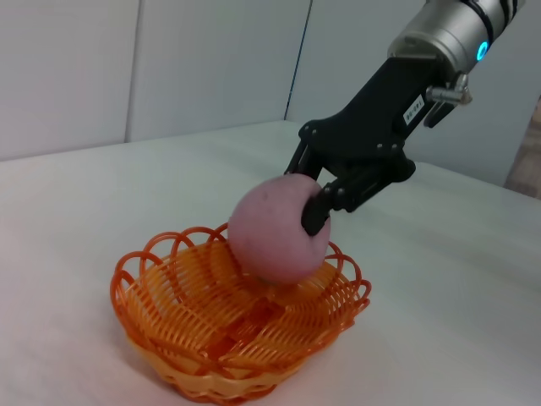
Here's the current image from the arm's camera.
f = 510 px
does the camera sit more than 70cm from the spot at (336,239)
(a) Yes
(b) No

b

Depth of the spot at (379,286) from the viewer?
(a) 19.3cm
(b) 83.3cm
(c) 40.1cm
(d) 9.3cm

c

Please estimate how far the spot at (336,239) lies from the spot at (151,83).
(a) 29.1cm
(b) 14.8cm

a

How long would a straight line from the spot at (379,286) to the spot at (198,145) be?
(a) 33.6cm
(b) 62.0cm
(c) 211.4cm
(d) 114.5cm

a

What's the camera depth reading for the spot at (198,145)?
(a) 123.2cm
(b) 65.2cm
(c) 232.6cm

b

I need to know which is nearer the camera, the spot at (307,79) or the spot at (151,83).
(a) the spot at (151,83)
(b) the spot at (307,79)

a

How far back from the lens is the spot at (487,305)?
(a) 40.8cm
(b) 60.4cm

a

